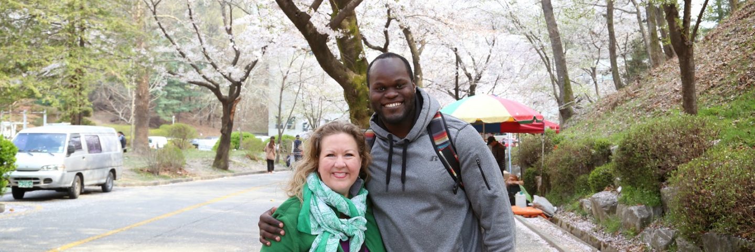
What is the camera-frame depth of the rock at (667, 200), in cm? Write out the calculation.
Edge pixels: (667, 186), (668, 211)
Physical size across the line of sight: about 29.7 cm
Size in the image = sqrt((668 - 667)^2 + (211 - 186)^2) = 25 px
Focal length: about 650 px
Distance = focal length * physical size / size in the image = 650 * 29.7 / 25 = 772.2 cm
